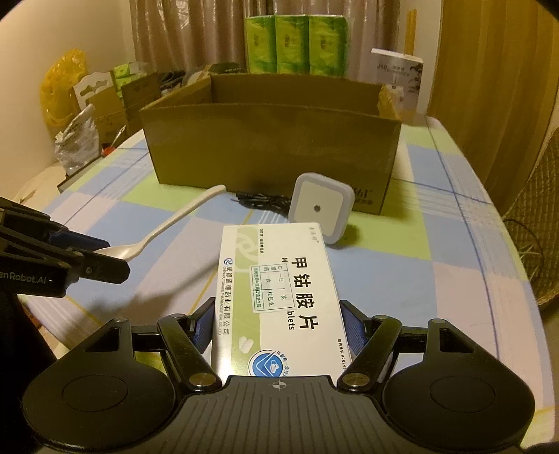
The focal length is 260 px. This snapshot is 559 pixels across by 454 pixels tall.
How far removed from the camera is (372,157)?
262mm

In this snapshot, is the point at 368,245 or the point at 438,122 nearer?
the point at 368,245

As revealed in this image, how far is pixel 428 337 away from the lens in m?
0.072

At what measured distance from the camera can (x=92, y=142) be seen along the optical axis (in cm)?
95.0

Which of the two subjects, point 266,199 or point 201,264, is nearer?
point 201,264

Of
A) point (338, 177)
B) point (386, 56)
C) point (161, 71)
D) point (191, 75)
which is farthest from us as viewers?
point (161, 71)

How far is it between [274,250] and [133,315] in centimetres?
16.0

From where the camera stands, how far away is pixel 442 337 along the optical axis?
7.4cm

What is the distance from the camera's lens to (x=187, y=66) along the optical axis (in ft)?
4.548

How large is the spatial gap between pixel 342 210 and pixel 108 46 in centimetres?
209.1

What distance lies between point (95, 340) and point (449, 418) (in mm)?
100

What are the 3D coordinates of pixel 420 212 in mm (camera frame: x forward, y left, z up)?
(319, -193, 41)

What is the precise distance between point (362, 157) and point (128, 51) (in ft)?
6.977

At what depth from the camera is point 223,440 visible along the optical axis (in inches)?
1.53

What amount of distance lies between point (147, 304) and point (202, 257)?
0.248ft

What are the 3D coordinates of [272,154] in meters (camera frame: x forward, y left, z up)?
(0.293, 0.007, 0.102)

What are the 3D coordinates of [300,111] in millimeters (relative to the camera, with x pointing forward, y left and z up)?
(247, -23, 135)

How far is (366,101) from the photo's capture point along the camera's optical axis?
0.388 meters

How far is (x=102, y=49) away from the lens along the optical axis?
44.95 inches

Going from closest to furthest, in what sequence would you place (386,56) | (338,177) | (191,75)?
(338,177)
(386,56)
(191,75)

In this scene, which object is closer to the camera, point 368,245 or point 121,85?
point 368,245

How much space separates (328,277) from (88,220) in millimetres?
362

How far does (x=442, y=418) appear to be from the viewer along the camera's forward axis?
38 mm
